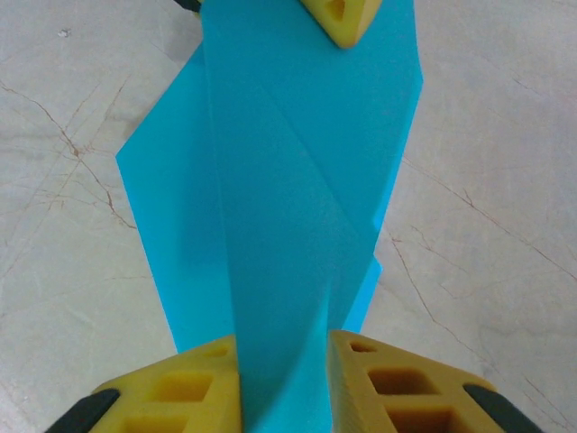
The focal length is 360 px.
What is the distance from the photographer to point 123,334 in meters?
0.102

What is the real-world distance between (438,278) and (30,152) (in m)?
0.148

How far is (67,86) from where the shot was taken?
128 mm

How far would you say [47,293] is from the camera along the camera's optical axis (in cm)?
10.3

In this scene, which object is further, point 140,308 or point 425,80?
point 425,80

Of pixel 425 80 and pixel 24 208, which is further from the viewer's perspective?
pixel 425 80

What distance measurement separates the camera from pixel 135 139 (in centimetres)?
12.5

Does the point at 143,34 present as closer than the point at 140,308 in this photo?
No

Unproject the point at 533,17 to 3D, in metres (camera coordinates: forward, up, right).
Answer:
(0.196, 0.112, 0.139)

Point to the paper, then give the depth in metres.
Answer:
(288, 180), 0.087 metres

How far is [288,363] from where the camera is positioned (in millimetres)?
77

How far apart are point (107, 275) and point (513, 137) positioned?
0.175m

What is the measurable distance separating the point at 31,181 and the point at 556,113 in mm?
226

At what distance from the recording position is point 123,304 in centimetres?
10.5

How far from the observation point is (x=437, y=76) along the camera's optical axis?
0.165 m

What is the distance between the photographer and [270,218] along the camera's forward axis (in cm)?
8.3

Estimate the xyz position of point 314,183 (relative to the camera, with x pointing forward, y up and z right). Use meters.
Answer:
(0.089, 0.009, 0.007)
